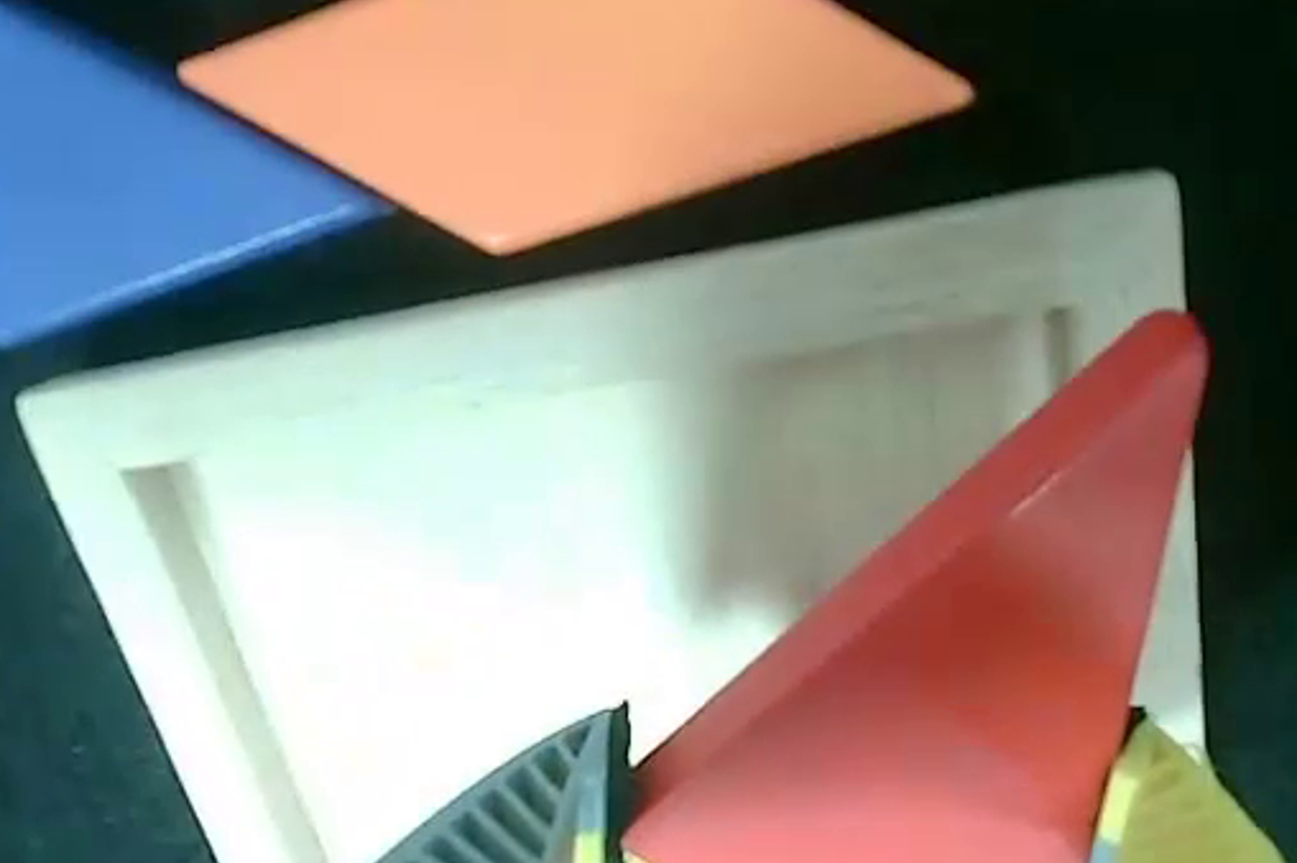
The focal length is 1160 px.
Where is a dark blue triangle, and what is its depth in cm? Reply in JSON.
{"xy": [82, 200], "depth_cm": 11.8}
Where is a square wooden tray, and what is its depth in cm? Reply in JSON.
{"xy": [593, 315], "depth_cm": 12.1}
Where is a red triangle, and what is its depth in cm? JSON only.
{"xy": [951, 736], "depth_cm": 10.8}
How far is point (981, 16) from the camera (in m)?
0.111
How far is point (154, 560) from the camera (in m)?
0.136
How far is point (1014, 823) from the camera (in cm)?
11.4
